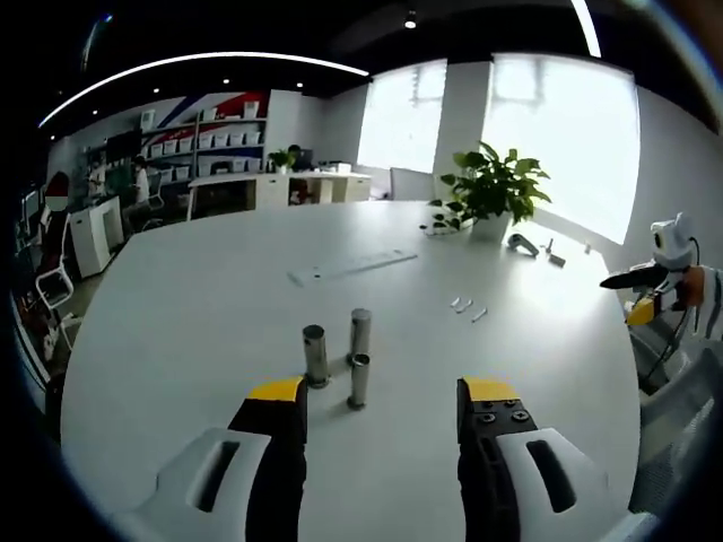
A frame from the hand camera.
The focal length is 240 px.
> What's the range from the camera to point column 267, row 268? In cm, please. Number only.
41.2
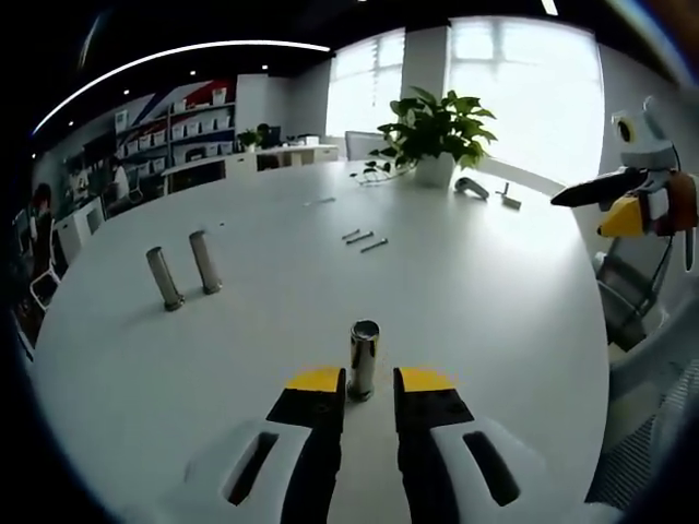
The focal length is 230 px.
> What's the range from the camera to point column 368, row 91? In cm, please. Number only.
272.8
